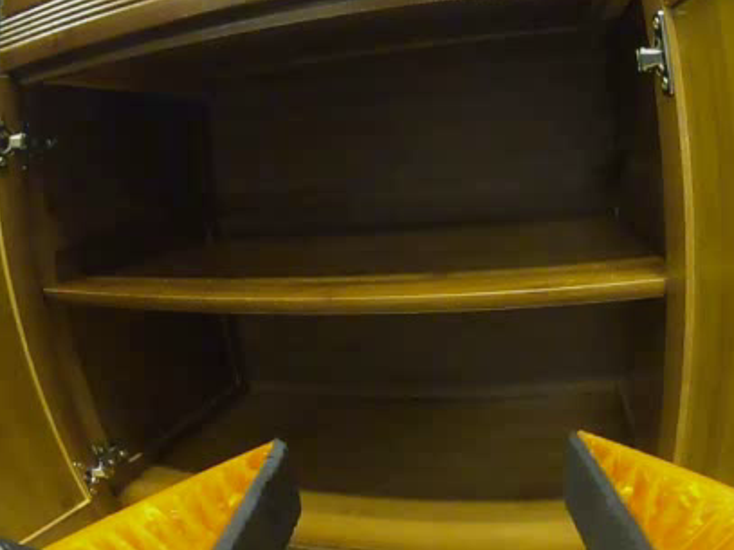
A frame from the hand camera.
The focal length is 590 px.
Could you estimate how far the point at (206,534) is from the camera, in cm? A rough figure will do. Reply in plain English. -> The distance from the camera to the point at (206,534) is 11cm.
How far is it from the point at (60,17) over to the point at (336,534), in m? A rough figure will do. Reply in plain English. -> Measured in 3D, the distance from the point at (60,17) to the point at (336,534) is 0.62m.
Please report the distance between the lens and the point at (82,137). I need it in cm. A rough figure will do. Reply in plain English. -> From the lens, the point at (82,137) is about 57cm away.
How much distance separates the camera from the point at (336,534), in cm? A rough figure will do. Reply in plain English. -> Seen from the camera, the point at (336,534) lies at a depth of 56cm.
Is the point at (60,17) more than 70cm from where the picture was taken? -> No
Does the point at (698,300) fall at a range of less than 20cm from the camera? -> No
